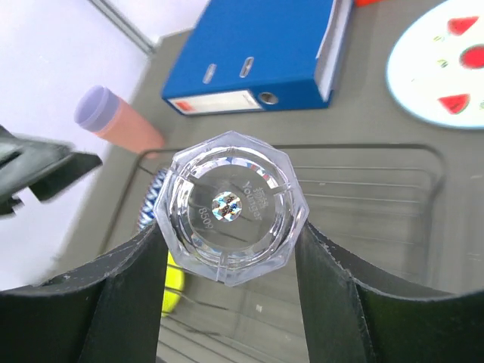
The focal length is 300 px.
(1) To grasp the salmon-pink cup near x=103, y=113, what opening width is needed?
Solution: About 7.7 centimetres
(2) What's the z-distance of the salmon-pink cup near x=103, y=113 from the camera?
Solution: About 51.6 centimetres
